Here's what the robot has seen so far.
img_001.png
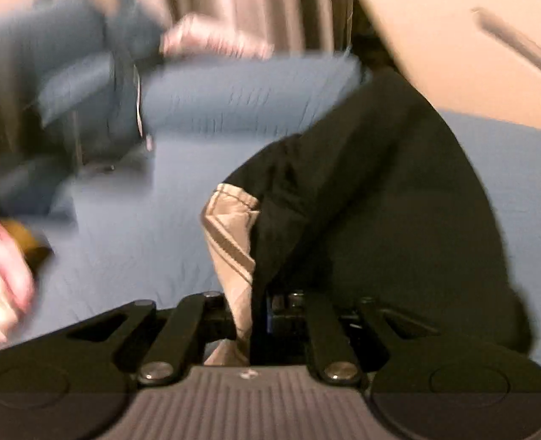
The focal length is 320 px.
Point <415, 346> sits 6.6 centimetres from the camera.
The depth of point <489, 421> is 3.9 centimetres.
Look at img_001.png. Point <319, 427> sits 4.7 centimetres from the camera.
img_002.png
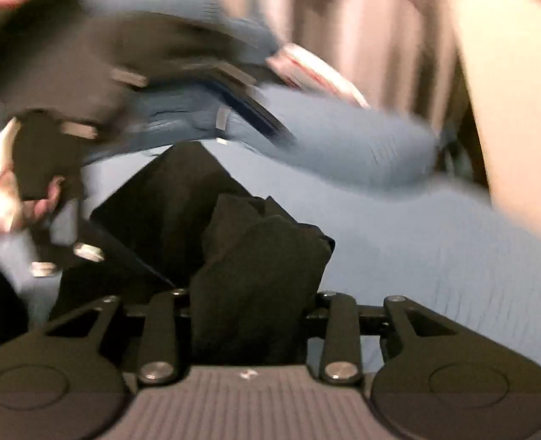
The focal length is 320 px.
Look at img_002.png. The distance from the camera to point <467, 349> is 6.3 centimetres.
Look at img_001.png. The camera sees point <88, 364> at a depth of 5.6 centimetres.
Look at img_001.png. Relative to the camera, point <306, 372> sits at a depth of 6.2 centimetres.
